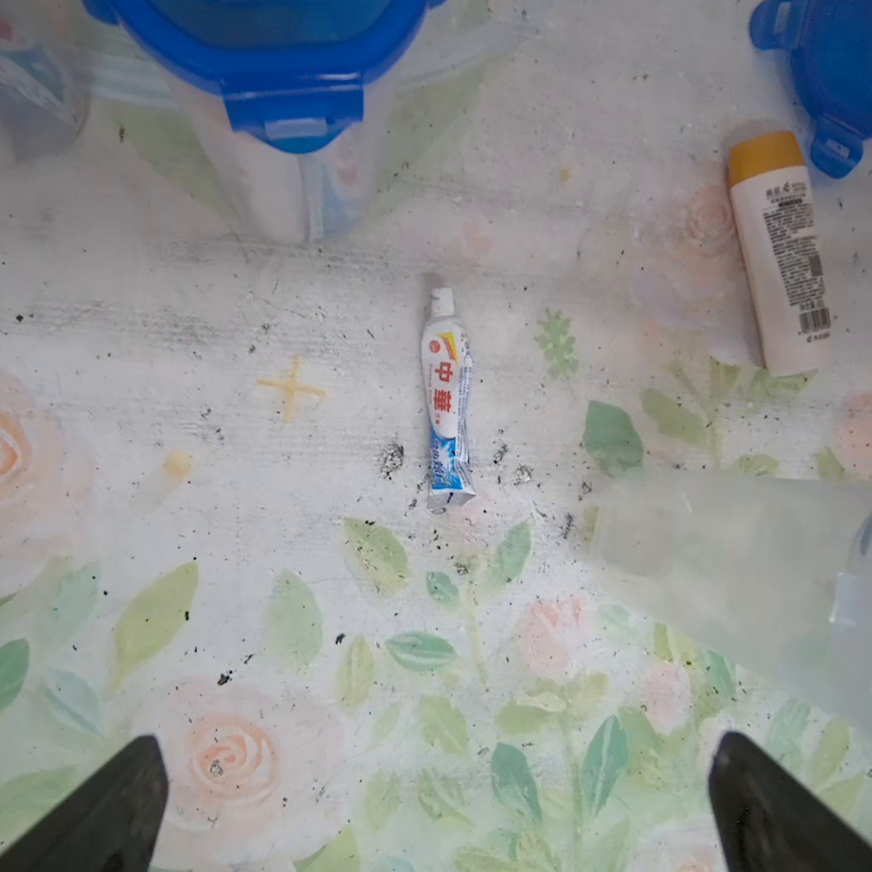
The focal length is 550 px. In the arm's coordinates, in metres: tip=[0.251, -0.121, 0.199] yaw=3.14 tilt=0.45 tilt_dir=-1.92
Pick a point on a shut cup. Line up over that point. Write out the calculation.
Shut cup: pixel (263, 53)
Where the gripper would land: (384, 544)
Offset right in the picture ≈ -0.034 m
Offset up in the picture ≈ 0.136 m
Picture right, in the arm's axes = (cos(yaw), sin(yaw)) = (cos(3.14), sin(3.14)) = (-1.000, 0.002)
Picture up, in the arm's axes = (-sin(yaw), cos(yaw)) = (-0.002, -1.000)
Move = offset right * picture right + offset up * picture up = -0.034 * (-1.000, 0.002) + 0.136 * (-0.002, -1.000) = (0.034, -0.136) m
Target = tip + move = (0.251, -0.121) + (0.034, -0.136) = (0.285, -0.257) m
Length of the move = sqrt(0.034^2 + (-0.136)^2) = 0.140 m
Already lined up (within 0.02 m)? 0.140 >= 0.02, so no
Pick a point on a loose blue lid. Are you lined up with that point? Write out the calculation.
Loose blue lid: pixel (848, 65)
Where the gripper would land: (384, 544)
Offset right in the picture ≈ 0.268 m
Offset up in the picture ≈ 0.249 m
Picture right, in the arm's axes = (cos(yaw), sin(yaw)) = (cos(3.14), sin(3.14)) = (-1.000, 0.002)
Picture up, in the arm's axes = (-sin(yaw), cos(yaw)) = (-0.002, -1.000)
Move = offset right * picture right + offset up * picture up = 0.268 * (-1.000, 0.002) + 0.249 * (-0.002, -1.000) = (-0.268, -0.248) m
Target = tip + move = (0.251, -0.121) + (-0.268, -0.248) = (-0.017, -0.369) m
Length of the move = sqrt((-0.268)^2 + (-0.248)^2) = 0.365 m
Lined up (within 0.02 m)? 0.365 >= 0.02, so no
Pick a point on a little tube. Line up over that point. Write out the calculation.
Little tube: pixel (447, 396)
Where the gripper would land: (384, 544)
Offset right in the picture ≈ 0.031 m
Offset up in the picture ≈ 0.070 m
Picture right, in the arm's axes = (cos(yaw), sin(yaw)) = (cos(3.14), sin(3.14)) = (-1.000, 0.002)
Picture up, in the arm's axes = (-sin(yaw), cos(yaw)) = (-0.002, -1.000)
Move = offset right * picture right + offset up * picture up = 0.031 * (-1.000, 0.002) + 0.070 * (-0.002, -1.000) = (-0.031, -0.070) m
Target = tip + move = (0.251, -0.121) + (-0.031, -0.070) = (0.220, -0.191) m
Length of the move = sqrt((-0.031)^2 + (-0.070)^2) = 0.077 m
Already lined up (within 0.02 m)? 0.077 >= 0.02, so no
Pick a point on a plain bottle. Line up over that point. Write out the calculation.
Plain bottle: pixel (778, 252)
Where the gripper would land: (384, 544)
Offset right in the picture ≈ 0.210 m
Offset up in the picture ≈ 0.142 m
Picture right, in the arm's axes = (cos(yaw), sin(yaw)) = (cos(3.14), sin(3.14)) = (-1.000, 0.002)
Picture up, in the arm's axes = (-sin(yaw), cos(yaw)) = (-0.002, -1.000)
Move = offset right * picture right + offset up * picture up = 0.210 * (-1.000, 0.002) + 0.142 * (-0.002, -1.000) = (-0.210, -0.142) m
Target = tip + move = (0.251, -0.121) + (-0.210, -0.142) = (0.041, -0.263) m
Length of the move = sqrt((-0.210)^2 + (-0.142)^2) = 0.254 m
Already lined up (within 0.02 m)? 0.254 >= 0.02, so no
